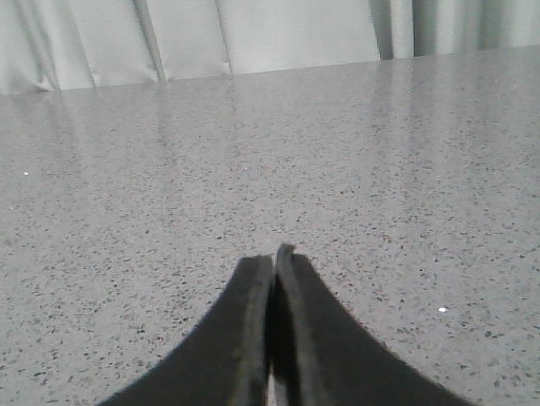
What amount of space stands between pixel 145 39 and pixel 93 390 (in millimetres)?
508

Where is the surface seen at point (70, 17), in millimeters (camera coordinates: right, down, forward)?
(-243, -225, 619)

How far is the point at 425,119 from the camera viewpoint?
443mm

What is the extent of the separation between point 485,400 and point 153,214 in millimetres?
224

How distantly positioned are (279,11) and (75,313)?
0.476m

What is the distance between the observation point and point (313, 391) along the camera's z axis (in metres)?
0.069

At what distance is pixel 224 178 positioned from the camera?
37.9cm

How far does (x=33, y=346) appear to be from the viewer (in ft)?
0.784

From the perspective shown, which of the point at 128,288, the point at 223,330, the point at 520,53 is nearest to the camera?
the point at 223,330

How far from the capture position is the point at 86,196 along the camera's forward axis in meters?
0.376

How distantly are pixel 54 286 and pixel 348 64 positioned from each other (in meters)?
0.478

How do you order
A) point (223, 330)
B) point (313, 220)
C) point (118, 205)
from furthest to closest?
point (118, 205) > point (313, 220) > point (223, 330)

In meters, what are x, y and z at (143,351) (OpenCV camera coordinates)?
(-0.054, 0.064, 0.228)

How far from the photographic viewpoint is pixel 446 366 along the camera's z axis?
203mm

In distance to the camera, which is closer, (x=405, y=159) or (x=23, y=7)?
(x=405, y=159)

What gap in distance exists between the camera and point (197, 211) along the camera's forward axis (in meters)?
0.336

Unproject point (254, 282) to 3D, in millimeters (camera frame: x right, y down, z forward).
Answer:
(-3, 16, 105)

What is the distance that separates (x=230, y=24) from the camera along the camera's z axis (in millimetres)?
634

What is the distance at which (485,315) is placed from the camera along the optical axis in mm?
225

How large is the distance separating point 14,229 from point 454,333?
0.275 metres

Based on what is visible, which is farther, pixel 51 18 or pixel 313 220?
pixel 51 18

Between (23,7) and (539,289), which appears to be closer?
(539,289)

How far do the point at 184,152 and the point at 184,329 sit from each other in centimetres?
22.3
